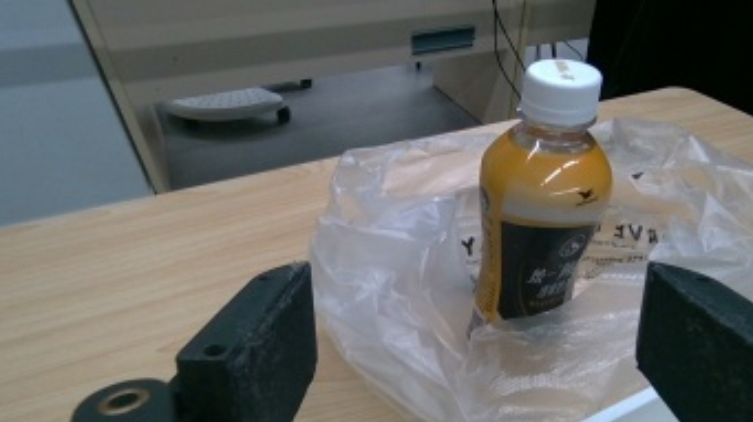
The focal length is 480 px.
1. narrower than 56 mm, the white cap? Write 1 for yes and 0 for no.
1
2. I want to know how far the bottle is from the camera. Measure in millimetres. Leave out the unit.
192
